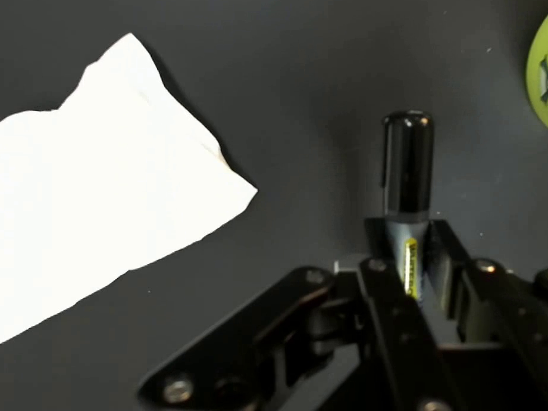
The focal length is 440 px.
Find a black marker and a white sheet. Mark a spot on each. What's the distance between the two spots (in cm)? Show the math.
Black marker: pixel (409, 199), depth ≈ 16.1 cm
White sheet: pixel (90, 190), depth ≈ 25.1 cm
Offset across the image ≈ 16.7 cm
Depth offset = 25.1 - 16.1 = 9.0 cm
Total distance = sqrt(offset across the image^2 + depth offset^2) = sqrt(16.7^2 + 9.0^2) = 19.0 cm
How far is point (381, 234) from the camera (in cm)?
15.3
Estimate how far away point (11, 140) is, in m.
0.24
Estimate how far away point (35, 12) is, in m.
0.22
